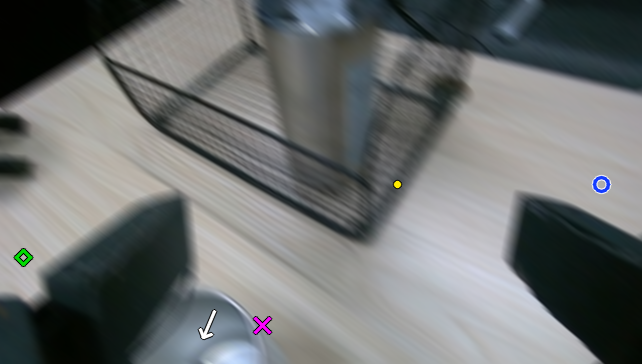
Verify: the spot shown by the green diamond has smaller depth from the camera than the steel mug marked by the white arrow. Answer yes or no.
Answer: No
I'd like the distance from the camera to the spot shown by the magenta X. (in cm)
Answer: It's about 26.5cm away.
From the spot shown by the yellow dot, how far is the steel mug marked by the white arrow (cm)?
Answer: About 21.4cm.
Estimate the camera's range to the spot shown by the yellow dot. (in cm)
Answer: 32.6cm or so.
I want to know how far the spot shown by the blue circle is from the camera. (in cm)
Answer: I'd say 31.0cm.
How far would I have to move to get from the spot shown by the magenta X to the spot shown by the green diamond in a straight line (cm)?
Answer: Roughly 26.1cm.
